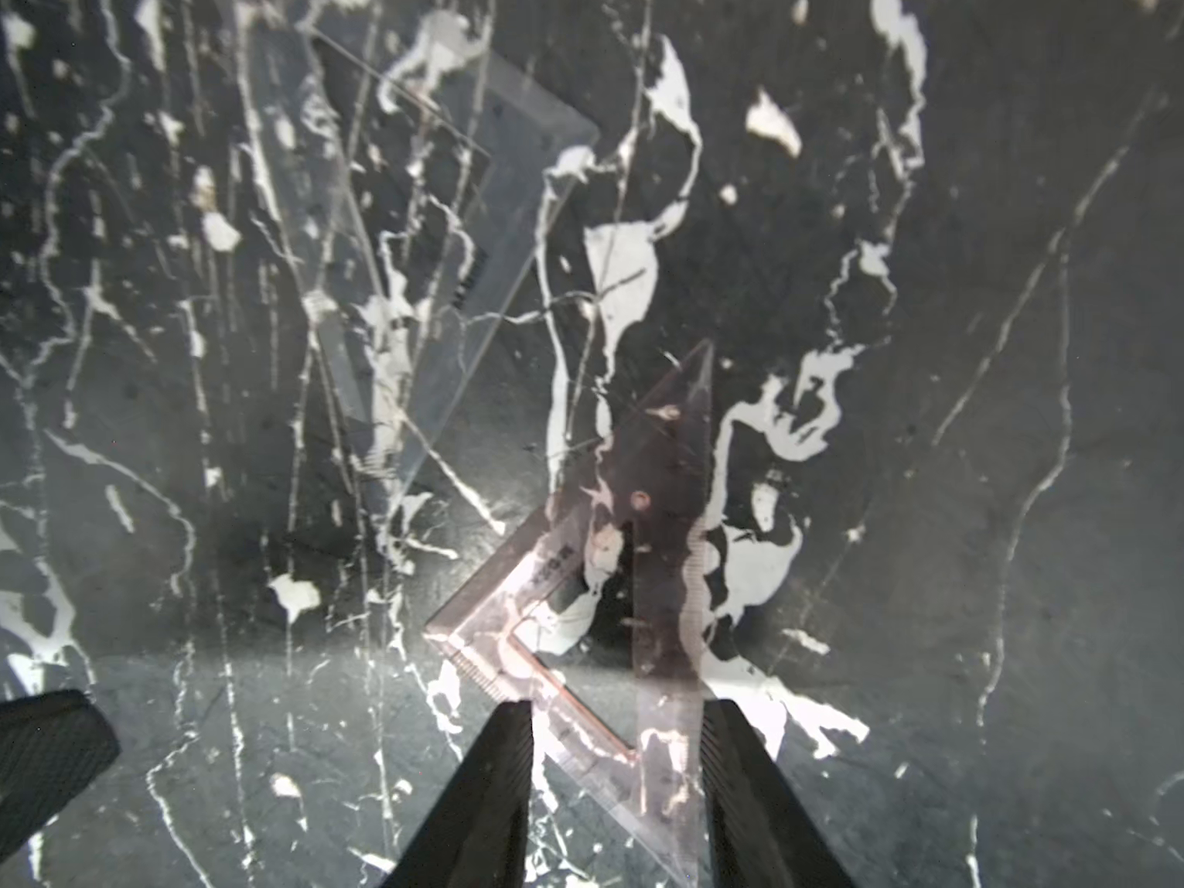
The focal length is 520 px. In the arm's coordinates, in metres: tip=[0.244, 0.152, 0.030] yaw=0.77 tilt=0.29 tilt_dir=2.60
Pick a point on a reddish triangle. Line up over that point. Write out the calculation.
Reddish triangle: pixel (662, 538)
Spot straight below the gripper: (649, 654)
Gap right in the picture ≈ 0.002 m
Gap up in the picture ≈ 0.026 m
Picture right, in the arm's axes = (cos(yaw), sin(yaw)) = (cos(0.77), sin(0.77)) = (0.718, 0.696)
Picture up, in the arm's axes = (-sin(yaw), cos(yaw)) = (-0.696, 0.718)
Move = gap right · picture right + gap up · picture up = 0.002 · (0.718, 0.696) + 0.026 · (-0.696, 0.718) = (-0.017, 0.020) m
New position = tip + move = (0.244, 0.152) + (-0.017, 0.020) = (0.227, 0.172) m
Length of the move = √((-0.017)² + 0.020²) = 0.026 m
Lined up already (within 0.02 m)? 0.026 ≥ 0.02, so no
